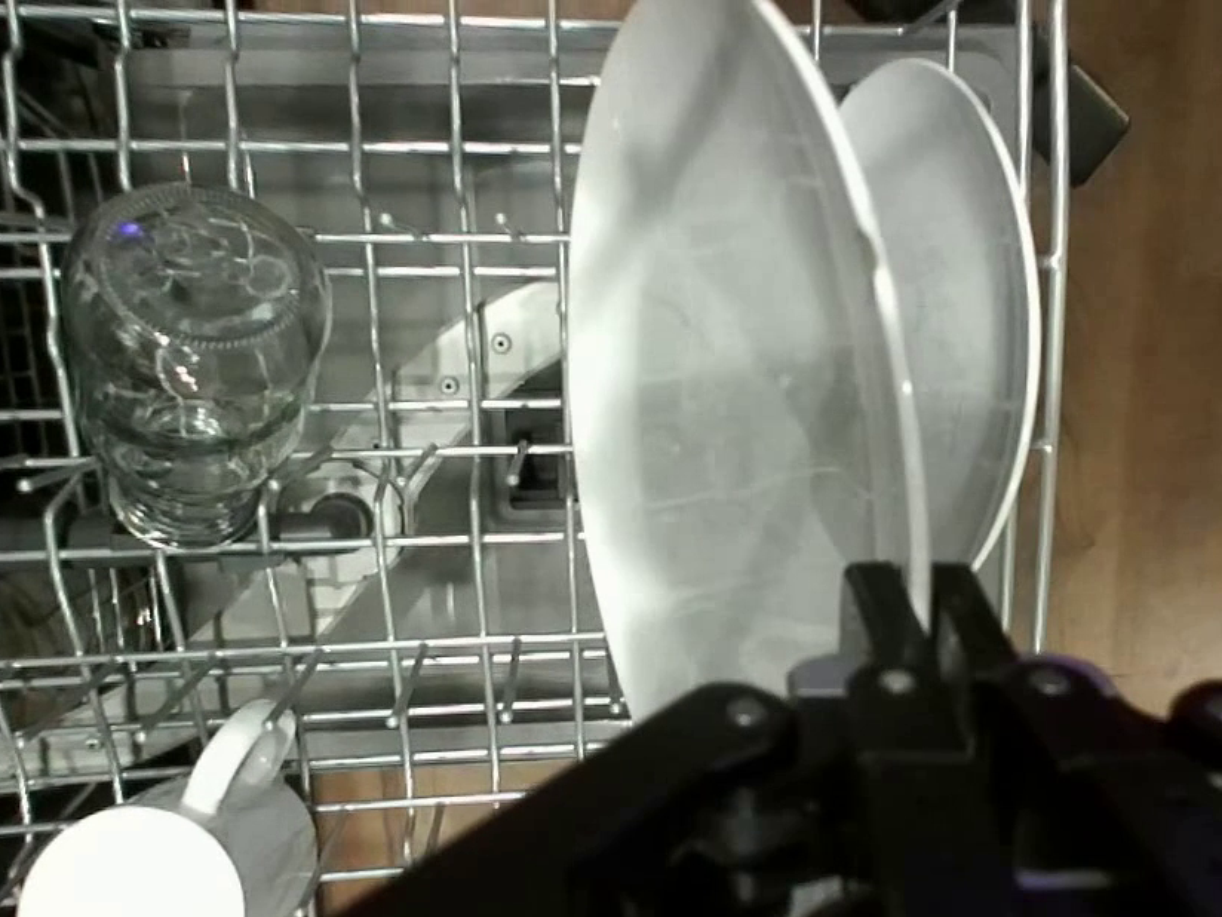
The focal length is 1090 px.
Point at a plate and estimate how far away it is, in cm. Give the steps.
Location: (929, 146)
Edges: (912, 60), (1008, 517)
Apparent span = √((1008 − 912)² + (517 − 60)²) = 467 px
Real span ≈ 15.6 cm
Distance from the camera = focal length × real span ÷ apparent span = 1090 × 15.6 ÷ 467 = 36.4 cm
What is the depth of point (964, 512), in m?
0.358
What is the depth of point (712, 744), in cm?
11.4
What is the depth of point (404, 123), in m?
0.482
